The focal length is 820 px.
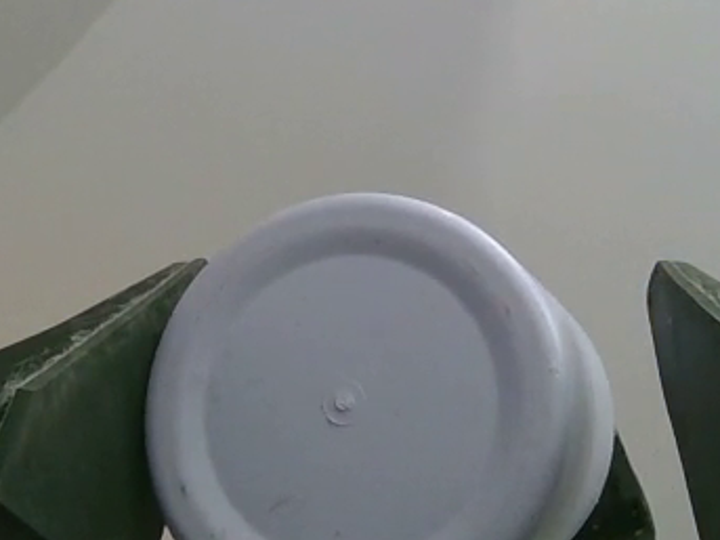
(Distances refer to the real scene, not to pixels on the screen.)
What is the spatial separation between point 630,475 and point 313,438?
0.260 meters

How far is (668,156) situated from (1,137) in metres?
0.679

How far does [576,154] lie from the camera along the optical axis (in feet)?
2.449

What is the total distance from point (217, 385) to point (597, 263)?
2.161 ft

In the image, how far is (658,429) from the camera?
2.332 feet

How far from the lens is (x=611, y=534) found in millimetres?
338

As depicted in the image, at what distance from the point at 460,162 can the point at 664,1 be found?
0.250 meters

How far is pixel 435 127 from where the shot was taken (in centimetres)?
78.2

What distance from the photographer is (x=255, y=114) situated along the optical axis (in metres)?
0.829

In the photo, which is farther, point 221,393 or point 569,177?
point 569,177

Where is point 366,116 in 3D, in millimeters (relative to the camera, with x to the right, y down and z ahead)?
(7, -151, 801)

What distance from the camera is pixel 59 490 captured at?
10.4cm

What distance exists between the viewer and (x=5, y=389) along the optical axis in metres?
0.096

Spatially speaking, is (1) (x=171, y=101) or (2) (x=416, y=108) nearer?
(2) (x=416, y=108)

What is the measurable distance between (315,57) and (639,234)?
0.361 metres

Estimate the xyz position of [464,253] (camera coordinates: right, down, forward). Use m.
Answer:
(0.015, -0.002, 0.115)

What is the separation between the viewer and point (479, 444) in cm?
10.9

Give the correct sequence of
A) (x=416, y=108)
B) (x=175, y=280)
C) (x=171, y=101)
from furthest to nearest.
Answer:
(x=171, y=101)
(x=416, y=108)
(x=175, y=280)

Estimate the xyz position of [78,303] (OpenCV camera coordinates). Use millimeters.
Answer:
(-274, 30, 855)

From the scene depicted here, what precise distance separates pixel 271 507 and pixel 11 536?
0.032 metres

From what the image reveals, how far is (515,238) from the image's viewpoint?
2.478 ft

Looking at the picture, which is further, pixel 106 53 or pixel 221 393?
pixel 106 53

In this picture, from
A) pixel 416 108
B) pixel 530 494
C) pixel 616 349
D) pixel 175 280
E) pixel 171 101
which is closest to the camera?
pixel 530 494
